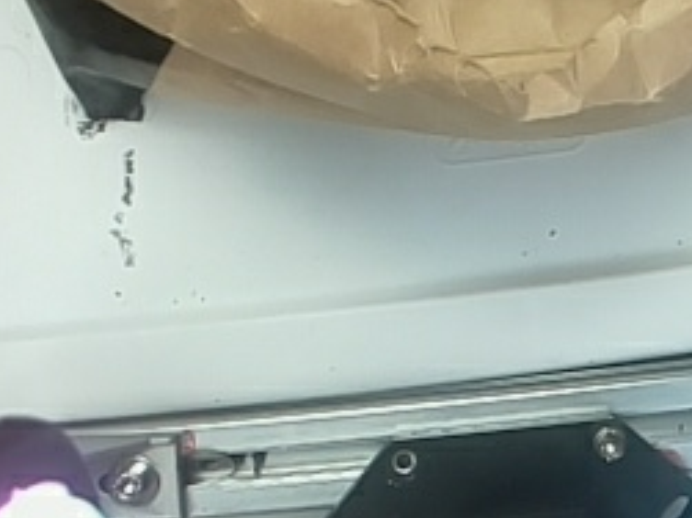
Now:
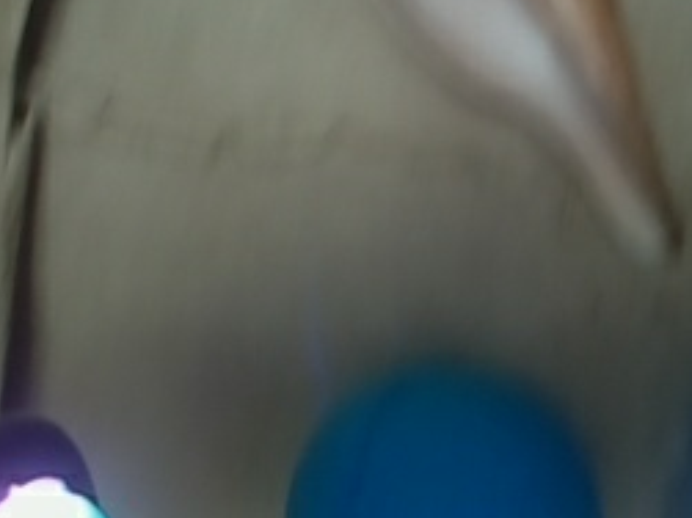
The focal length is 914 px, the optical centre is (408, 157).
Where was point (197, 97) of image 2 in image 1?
out of view
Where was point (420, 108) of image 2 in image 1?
out of view
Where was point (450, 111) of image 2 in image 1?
out of view
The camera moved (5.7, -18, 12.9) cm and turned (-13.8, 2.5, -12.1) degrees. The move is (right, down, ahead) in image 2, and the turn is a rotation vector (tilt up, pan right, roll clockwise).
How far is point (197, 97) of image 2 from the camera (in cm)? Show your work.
Match in image 1: out of view, so can't triangulate
Estimated depth ≈ 12.4 cm
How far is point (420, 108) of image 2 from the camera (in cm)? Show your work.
Match in image 1: out of view, so can't triangulate
Estimated depth ≈ 12.4 cm
